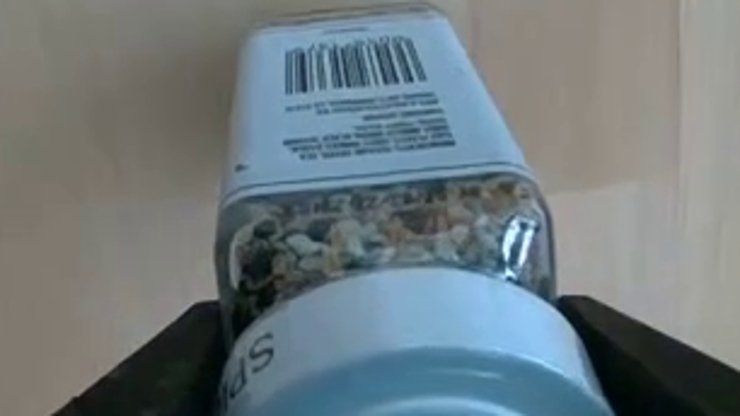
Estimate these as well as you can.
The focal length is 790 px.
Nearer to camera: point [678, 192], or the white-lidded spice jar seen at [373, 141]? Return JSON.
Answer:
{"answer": "white-lidded spice jar seen at [373, 141]"}
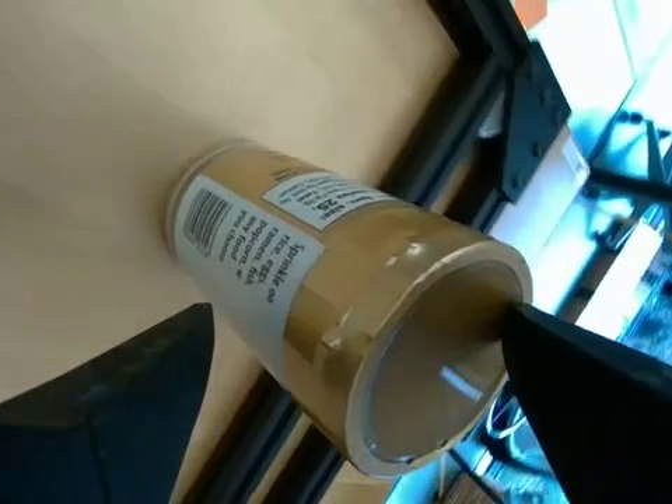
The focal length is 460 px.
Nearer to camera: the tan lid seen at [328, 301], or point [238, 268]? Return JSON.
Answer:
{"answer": "tan lid seen at [328, 301]"}
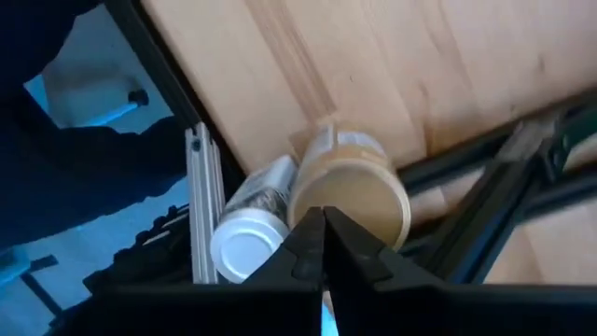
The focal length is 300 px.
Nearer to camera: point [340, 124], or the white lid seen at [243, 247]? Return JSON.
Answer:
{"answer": "white lid seen at [243, 247]"}
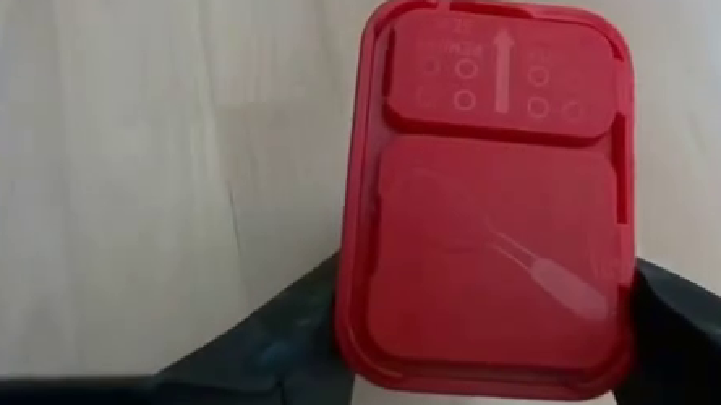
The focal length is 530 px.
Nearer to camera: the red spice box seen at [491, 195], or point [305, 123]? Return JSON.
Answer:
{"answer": "red spice box seen at [491, 195]"}
